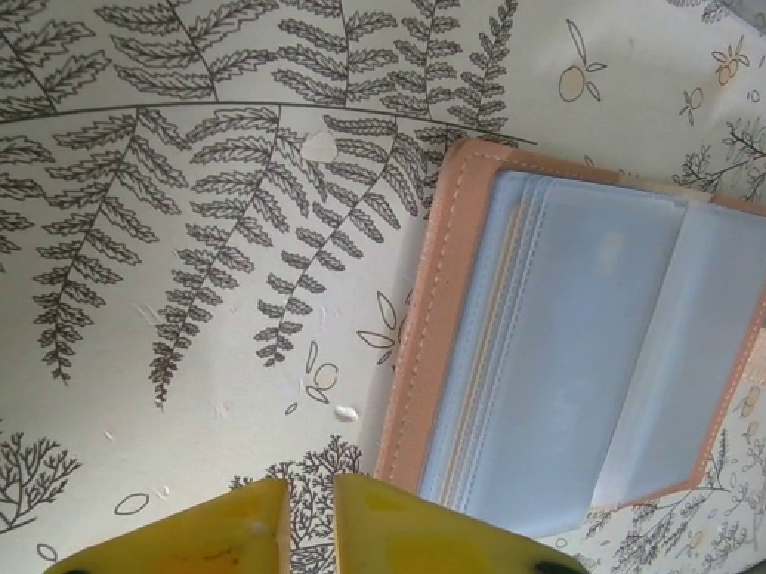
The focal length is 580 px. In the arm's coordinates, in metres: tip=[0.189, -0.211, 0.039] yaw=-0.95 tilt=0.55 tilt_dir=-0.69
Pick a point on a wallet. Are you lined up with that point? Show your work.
Wallet: pixel (590, 304)
Going straight down, the gripper lands at: (243, 429)
Error right in the image ≈ 0.087 m
Error up in the image ≈ 0.014 m
Image right, in the arm's axes = (cos(yaw), sin(yaw)) = (cos(-0.95), sin(-0.95)) = (0.582, -0.813)
Image up, in the arm's axes = (-sin(yaw), cos(yaw)) = (0.813, 0.582)
Move = error right × image right + error up × image up = 0.087 × (0.582, -0.813) + 0.014 × (0.813, 0.582) = (0.062, -0.063) m
Target = tip + move = (0.189, -0.211) + (0.062, -0.063) = (0.251, -0.274) m
Distance to move = √(0.062² + (-0.063)²) = 0.088 m
Lined up (within 0.02 m)? 0.088 ≥ 0.02, so no
